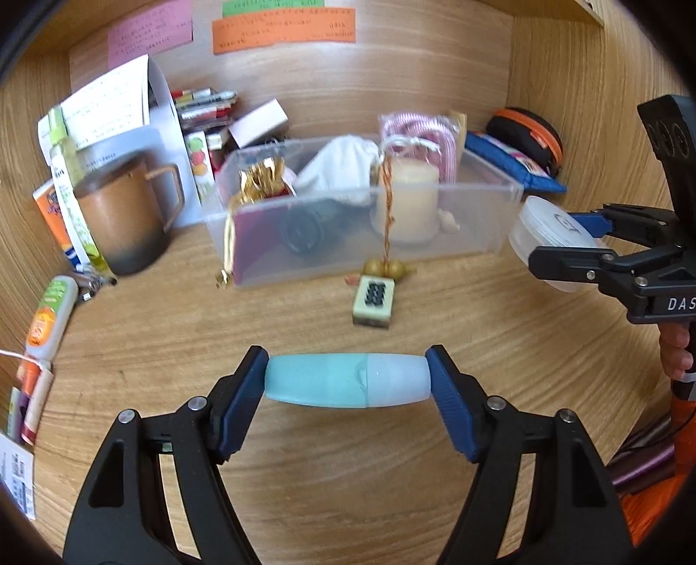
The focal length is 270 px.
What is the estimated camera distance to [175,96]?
9.20 inches

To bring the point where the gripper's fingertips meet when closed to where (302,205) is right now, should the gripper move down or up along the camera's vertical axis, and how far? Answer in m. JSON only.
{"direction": "up", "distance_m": 0.083}

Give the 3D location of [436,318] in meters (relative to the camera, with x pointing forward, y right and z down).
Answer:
(0.185, 0.064, 0.026)

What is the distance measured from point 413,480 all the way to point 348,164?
23.6 cm

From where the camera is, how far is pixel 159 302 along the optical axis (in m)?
0.194

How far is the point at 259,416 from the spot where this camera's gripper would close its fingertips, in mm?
66

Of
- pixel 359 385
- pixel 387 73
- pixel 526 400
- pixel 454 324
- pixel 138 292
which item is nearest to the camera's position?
pixel 359 385

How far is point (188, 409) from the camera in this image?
0.067 m

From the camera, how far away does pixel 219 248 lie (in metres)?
0.175

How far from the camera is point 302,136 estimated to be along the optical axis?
366 millimetres

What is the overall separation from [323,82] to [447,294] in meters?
0.346

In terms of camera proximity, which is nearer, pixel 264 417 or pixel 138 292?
pixel 264 417

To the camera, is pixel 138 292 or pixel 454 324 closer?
pixel 454 324

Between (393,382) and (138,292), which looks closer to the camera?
(393,382)

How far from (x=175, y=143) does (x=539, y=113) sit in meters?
0.557

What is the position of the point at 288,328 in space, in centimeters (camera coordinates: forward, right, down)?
(17.9, -4.1, 3.2)

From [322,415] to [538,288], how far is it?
0.704 feet

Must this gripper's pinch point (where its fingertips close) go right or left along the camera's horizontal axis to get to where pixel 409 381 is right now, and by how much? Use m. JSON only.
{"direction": "right", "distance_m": 0.025}

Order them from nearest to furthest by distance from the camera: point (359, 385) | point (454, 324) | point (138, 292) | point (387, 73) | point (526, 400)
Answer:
point (359, 385)
point (526, 400)
point (454, 324)
point (138, 292)
point (387, 73)

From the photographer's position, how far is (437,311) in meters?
0.189

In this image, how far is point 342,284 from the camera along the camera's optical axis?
0.691 feet

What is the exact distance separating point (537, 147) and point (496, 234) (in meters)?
0.238

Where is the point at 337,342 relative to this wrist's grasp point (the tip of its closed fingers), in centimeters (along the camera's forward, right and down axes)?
(4.1, -0.7, 0.5)

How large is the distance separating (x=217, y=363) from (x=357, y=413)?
9.6 centimetres

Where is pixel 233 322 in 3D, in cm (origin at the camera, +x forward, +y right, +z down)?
(18.2, -8.4, 3.0)

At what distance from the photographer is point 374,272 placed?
0.656 ft

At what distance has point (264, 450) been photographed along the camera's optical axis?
0.118m
